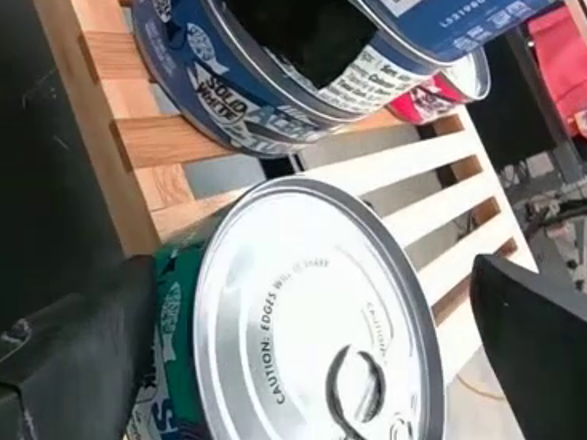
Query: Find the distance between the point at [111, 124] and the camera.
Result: It's about 13.9cm away.
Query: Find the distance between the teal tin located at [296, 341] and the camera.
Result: It's about 12.2cm away.
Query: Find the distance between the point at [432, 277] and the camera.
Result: It's about 23.1cm away.
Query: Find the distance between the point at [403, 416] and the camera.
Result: It's about 14.1cm away.
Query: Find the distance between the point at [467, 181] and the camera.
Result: It's about 29.2cm away.
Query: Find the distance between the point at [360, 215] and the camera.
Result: It's about 15.1cm away.
